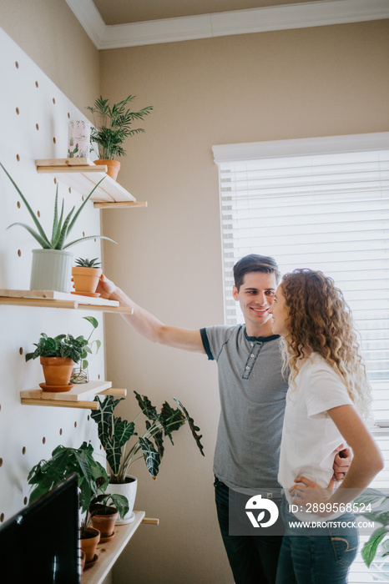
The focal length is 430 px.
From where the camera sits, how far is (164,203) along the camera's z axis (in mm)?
2262

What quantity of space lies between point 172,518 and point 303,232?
1592mm

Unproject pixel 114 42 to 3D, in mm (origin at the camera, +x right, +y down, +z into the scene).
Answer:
(-432, -1351, 2312)

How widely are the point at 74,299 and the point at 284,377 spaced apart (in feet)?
2.76

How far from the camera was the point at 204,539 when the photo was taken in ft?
6.93

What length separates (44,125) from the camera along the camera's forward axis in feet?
5.09

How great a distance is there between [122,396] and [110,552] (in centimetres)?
79

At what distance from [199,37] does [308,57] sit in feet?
1.92

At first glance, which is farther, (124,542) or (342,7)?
(342,7)

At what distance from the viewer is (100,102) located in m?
2.05

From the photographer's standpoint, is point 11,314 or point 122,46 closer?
point 11,314

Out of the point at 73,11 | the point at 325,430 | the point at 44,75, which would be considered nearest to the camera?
the point at 325,430

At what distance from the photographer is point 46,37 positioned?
1682 millimetres

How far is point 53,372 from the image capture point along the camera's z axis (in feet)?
4.39

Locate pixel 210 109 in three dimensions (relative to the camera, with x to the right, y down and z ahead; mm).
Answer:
(86, -969, 2266)

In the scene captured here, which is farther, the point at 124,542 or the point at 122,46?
the point at 122,46

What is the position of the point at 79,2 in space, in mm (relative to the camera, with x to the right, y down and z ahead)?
(-533, -1348, 1981)

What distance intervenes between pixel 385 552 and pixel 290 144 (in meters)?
1.85

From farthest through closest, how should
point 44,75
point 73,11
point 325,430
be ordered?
point 73,11, point 44,75, point 325,430

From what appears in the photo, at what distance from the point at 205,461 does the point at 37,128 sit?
1687mm

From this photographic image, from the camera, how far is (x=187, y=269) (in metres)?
2.23

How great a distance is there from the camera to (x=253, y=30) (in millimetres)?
2248

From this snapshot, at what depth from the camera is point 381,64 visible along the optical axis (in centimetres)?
218
